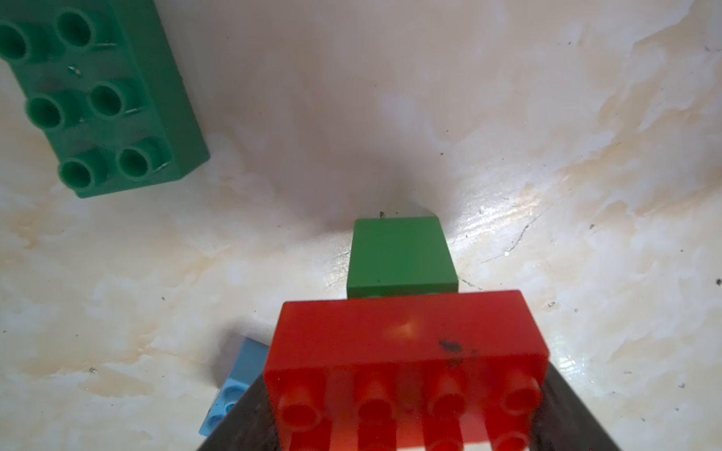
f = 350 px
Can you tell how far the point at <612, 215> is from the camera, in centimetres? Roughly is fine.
~13cm.
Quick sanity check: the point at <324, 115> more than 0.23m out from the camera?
No.
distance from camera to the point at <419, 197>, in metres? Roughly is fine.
~0.13m.
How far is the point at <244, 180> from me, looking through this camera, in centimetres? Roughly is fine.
~13cm.
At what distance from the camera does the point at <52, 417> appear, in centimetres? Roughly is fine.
~18cm.
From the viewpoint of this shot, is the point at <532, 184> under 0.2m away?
Yes.
